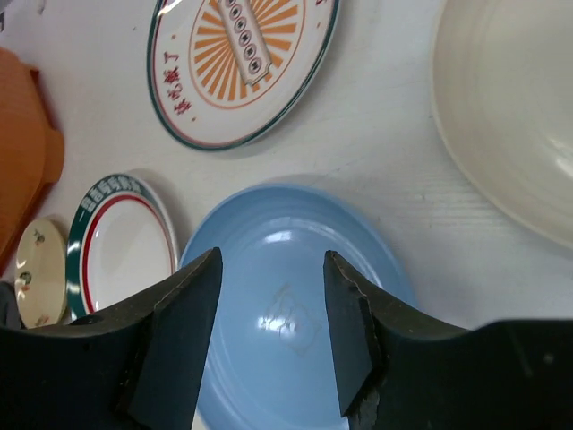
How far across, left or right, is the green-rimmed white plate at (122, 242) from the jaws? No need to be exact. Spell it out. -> seventeen centimetres left
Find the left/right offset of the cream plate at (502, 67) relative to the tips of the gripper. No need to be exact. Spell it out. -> twelve centimetres right
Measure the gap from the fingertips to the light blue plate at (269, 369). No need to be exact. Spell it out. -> fourteen centimetres
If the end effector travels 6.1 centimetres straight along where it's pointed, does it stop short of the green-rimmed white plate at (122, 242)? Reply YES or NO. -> YES
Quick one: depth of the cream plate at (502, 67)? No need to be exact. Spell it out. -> eighteen centimetres
